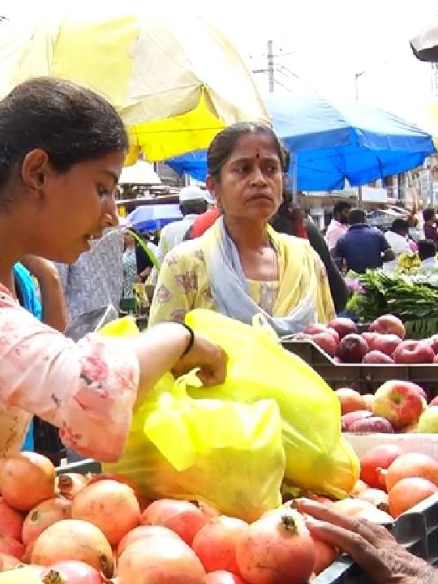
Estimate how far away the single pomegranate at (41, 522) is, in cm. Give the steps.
Opposite edges: (21, 537), (70, 501)
Real size ~ 11.0 cm
Apparent size = sqrt((70 - 21)**2 + (537 - 501)**2) = 61 px
Focal length ~ 900 px
Distance = focal length * real size / apparent size = 900 * 11.0 / 61 = 162.3 cm
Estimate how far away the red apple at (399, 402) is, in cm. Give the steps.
Opposite edges: (377, 388), (419, 418)
Real size ~ 14.2 cm
Apparent size = sqrt((419 - 377)**2 + (418 - 388)**2) = 52 px
Distance = focal length * real size / apparent size = 900 * 14.2 / 52 = 245.8 cm
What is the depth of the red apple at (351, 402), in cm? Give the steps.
Opposite edges: (340, 405), (365, 400)
Real size ~ 7.5 cm
Apparent size = sqrt((365 - 340)**2 + (405 - 400)**2) = 25 px
Distance = focal length * real size / apparent size = 900 * 7.5 / 25 = 270.0 cm
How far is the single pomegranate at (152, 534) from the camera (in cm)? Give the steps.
Opposite edges: (116, 553), (182, 539)
Real size ~ 11.3 cm
Apparent size = sqrt((182 - 116)**2 + (553 - 539)**2) = 67 px
Distance = focal length * real size / apparent size = 900 * 11.3 / 67 = 151.8 cm
